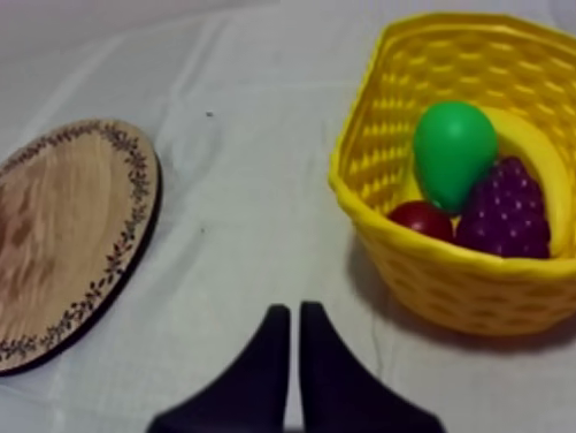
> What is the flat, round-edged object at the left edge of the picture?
A wooden board with a decorated border
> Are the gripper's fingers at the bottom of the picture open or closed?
The gripper looks closed or nearly closed, with its fingertips close together.
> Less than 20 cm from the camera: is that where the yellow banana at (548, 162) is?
no
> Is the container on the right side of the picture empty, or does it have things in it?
It has several things in it.
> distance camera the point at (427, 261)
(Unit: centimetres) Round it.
I'd estimate 20 cm.
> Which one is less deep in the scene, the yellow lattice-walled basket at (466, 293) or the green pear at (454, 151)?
The nearer one is the yellow lattice-walled basket.
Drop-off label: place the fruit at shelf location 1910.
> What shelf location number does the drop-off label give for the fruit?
The label gives shelf location 1910.
